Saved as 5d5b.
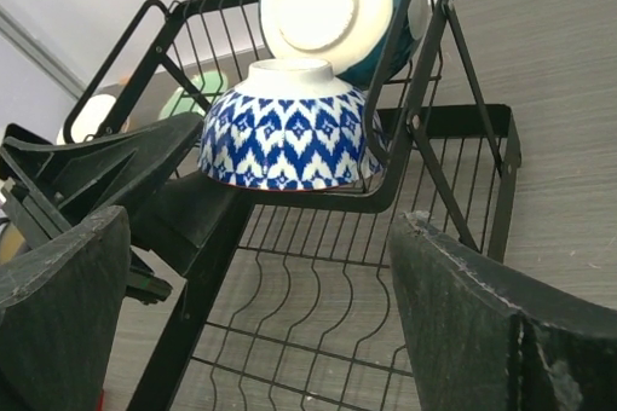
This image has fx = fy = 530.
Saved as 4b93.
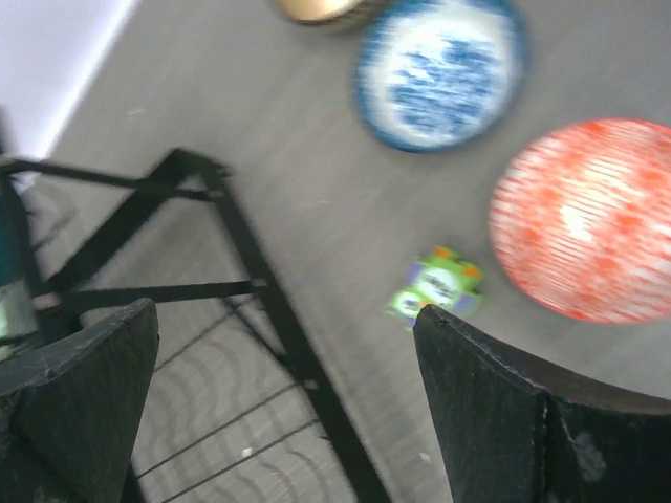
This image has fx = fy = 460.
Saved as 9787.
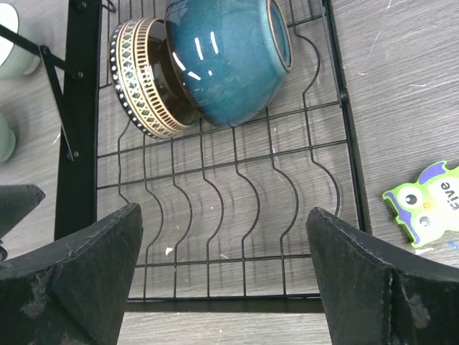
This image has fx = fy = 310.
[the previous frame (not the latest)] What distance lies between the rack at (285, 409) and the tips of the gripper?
28.6 cm
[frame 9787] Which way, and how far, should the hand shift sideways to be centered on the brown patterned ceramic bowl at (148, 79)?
Left: 6.1 cm
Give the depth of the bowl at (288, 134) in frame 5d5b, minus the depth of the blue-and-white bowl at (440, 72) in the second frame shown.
-7.9 cm
